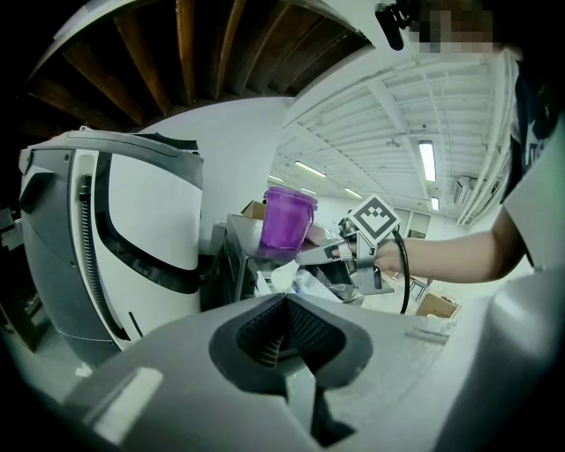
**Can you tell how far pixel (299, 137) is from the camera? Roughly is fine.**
Around 244 centimetres

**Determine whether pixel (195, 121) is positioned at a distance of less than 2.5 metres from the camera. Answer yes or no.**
Yes

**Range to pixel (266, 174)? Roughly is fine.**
Around 168 centimetres

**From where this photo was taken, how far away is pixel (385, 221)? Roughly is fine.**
Around 17 centimetres

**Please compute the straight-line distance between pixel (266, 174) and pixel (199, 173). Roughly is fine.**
Around 140 centimetres

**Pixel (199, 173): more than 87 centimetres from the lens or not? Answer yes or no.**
No

